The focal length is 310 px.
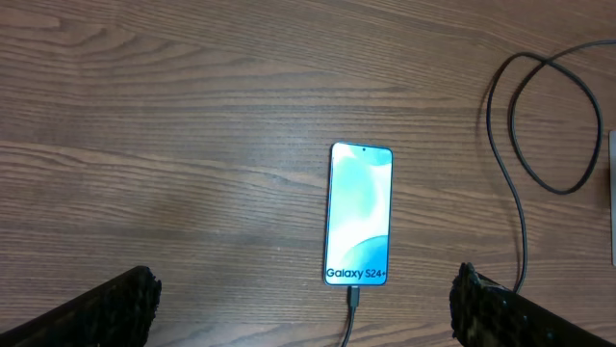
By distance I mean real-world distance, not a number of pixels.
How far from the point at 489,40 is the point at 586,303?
0.394 m

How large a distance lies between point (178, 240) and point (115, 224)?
0.060 m

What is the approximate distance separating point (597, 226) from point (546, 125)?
168 millimetres

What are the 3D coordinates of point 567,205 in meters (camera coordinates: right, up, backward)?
(0.370, -0.045, -0.443)

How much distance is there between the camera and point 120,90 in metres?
0.306

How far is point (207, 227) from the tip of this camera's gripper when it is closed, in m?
0.246

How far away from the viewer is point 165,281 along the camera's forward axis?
304 mm

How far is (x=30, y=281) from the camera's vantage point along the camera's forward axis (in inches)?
10.90

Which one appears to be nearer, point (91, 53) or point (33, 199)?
point (33, 199)

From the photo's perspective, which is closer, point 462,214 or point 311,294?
point 311,294

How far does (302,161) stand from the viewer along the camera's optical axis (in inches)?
13.69

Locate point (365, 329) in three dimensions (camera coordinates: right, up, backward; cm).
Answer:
(6.4, -17.6, -35.3)

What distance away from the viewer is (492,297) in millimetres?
77

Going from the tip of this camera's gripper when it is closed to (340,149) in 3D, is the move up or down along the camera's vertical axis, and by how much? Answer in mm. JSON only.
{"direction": "up", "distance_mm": 61}

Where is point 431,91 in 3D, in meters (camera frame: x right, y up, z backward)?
(0.157, 0.106, -0.398)

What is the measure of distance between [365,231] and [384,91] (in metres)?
0.170

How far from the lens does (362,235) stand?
35.1 cm

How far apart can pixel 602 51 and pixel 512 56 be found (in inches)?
6.97

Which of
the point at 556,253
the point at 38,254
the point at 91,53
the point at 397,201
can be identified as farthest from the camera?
the point at 556,253

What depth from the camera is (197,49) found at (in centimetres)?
32.7

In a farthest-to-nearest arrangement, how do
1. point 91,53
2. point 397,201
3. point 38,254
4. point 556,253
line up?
point 556,253 → point 397,201 → point 91,53 → point 38,254

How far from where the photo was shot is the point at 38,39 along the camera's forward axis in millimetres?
291

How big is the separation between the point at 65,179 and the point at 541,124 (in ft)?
1.913

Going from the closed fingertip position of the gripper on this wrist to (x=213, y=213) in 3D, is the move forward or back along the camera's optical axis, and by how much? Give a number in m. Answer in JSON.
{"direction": "forward", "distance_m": 0.225}

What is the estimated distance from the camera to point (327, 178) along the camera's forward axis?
1.160 ft

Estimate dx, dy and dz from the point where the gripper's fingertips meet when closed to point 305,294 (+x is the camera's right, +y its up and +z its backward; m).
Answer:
(-0.003, -0.096, -0.243)

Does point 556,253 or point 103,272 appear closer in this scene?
point 103,272
